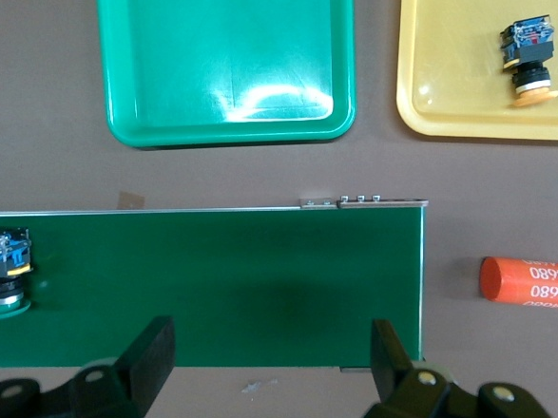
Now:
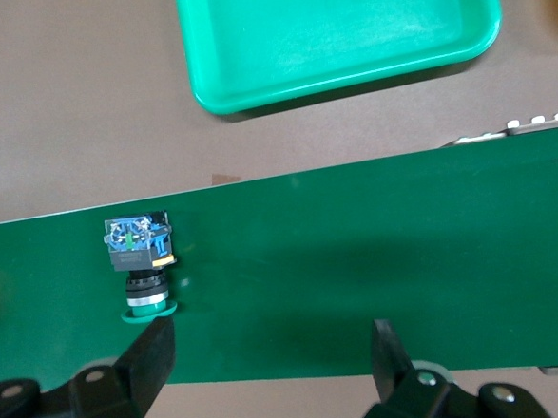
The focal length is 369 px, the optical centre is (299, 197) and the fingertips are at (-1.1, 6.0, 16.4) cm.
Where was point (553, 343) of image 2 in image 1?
[349, 352]
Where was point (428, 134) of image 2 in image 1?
[297, 185]
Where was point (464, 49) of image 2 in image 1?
[327, 130]
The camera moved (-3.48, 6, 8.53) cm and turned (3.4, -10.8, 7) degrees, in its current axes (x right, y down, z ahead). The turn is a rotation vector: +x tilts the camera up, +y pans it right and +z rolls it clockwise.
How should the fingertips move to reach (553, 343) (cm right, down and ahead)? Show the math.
In image 1: (349, 352)
Lens distortion: small
Without the rotation = (349, 352) rotated by (-3.4, 10.8, -7) degrees = (447, 375)
Shift in x = 447 - 553 = -106 px
Pixels from centre = 447 - 299 = 148 px
Depth = (focal length · move right - pixels from centre · move ahead) / shift = (369 · (-3.48) - 148 · 8.53) / (-106) = (-1284.12 - 1262.44) / (-106) = -2546.56 / (-106) = 24.0 cm
Right of the camera ≈ 16.7 cm
Down from the camera ≈ 9.6 cm
From the fingertips = (right, down, depth) - fingertips = (16.7, 9.6, 24.0) - (-1.1, 6.0, 16.4) = (17.8, 3.6, 7.6) cm
Between the fingers? no
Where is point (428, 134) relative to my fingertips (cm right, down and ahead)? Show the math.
In image 1: (297, 185)
Lens distortion: small
Without the rotation = (297, 185) rotated by (-3.4, 10.8, -7) degrees = (367, 203)
Shift in y = 203 - 134 = 69 px
Pixels from centre = 203 - 197 = 6 px
Depth = (focal length · move down - pixels from centre · move ahead) / shift = (369 · 6 - 6 · 8.53) / 69 = (2214 - 51.18) / 69 = 2162.82 / 69 = 31.3 cm
Right of the camera = (x - centre x) · depth / focal length = (428 - 299) · 31.3 / 369 = 10.9 cm
Down from the camera = (y - centre y) · depth / focal length = (134 - 197) · 31.3 / 369 = -5.3 cm
From the fingertips = (right, down, depth) - fingertips = (10.9, -5.3, 31.3) - (-1.1, 6.0, 16.4) = (12.0, -11.3, 14.9) cm
Between the fingers? no
